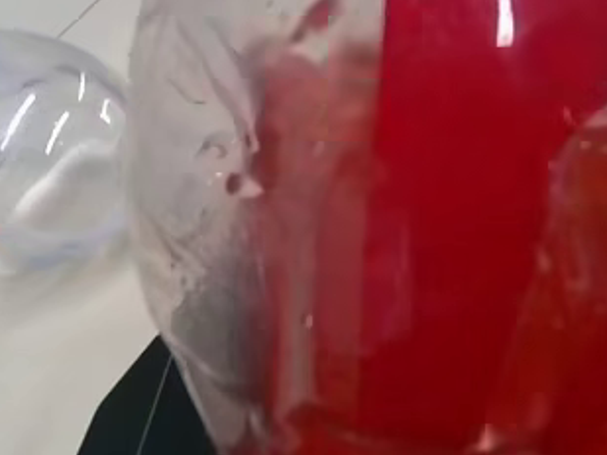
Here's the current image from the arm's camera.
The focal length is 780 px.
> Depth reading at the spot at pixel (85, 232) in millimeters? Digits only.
242
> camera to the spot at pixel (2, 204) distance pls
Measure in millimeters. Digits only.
240
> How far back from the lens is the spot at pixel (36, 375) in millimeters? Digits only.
222
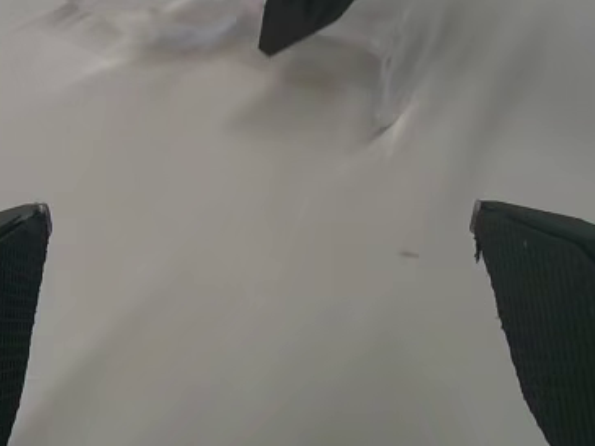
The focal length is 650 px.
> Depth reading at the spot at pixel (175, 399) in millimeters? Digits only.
173
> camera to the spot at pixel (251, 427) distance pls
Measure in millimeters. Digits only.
167
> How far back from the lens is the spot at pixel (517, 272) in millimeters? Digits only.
96
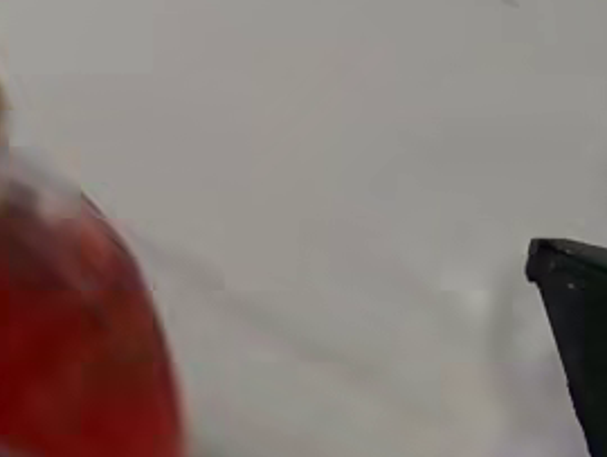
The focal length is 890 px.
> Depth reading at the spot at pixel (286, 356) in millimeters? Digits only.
311
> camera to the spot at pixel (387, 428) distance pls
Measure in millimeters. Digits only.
294
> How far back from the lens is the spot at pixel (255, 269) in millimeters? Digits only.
337
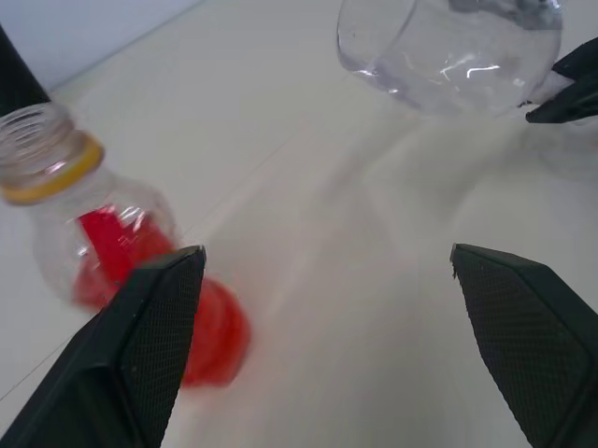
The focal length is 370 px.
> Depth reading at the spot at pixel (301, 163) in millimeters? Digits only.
300
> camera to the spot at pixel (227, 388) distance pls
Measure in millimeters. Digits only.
197
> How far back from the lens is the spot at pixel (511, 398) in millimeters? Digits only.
75
